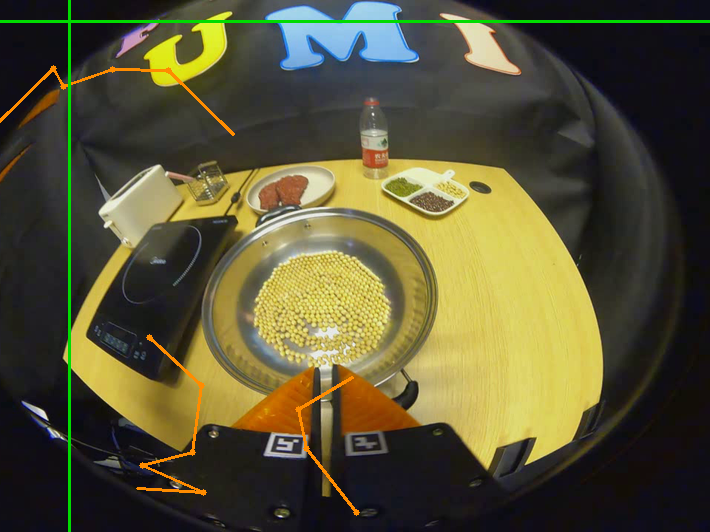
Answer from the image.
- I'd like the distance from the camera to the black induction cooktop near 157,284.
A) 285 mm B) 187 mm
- A
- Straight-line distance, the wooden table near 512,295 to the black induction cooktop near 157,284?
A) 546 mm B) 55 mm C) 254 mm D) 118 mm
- A
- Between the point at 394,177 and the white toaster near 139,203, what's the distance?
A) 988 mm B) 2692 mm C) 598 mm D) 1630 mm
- C
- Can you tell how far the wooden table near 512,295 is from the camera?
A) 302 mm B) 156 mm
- A
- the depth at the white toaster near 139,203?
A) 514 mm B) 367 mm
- B
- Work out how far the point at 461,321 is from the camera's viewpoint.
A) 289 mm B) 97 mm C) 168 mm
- A
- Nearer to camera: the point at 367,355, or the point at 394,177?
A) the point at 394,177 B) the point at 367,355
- B
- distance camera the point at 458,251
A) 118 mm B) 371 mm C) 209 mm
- B
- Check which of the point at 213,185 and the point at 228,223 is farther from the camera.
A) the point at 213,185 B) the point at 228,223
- A
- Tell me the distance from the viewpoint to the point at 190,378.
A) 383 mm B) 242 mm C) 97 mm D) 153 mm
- B
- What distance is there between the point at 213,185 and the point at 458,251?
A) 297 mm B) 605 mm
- B
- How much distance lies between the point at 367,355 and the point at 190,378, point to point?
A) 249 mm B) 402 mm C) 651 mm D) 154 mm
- A
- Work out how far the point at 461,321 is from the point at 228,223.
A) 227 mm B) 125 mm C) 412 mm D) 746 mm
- C
